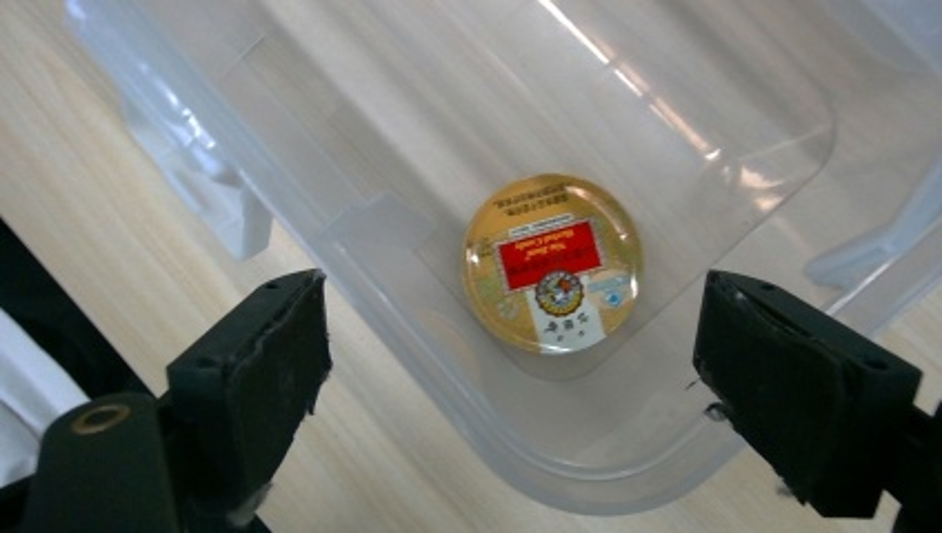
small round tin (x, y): (554, 265)
